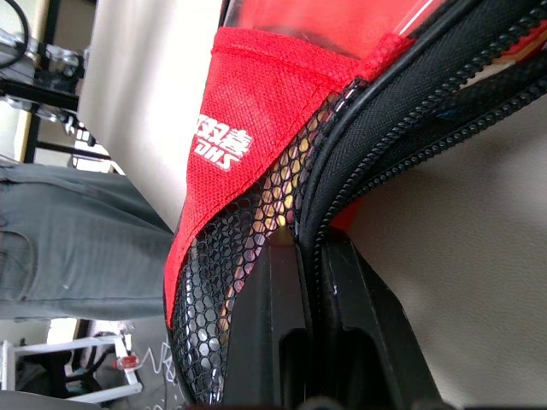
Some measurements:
1. how wide the white logo is? No need to be exact.
The breadth of the white logo is about 15 millimetres.
2. Let me know the depth of the white logo. No need to be exact.
By my estimate, the white logo is 120 millimetres from the camera.
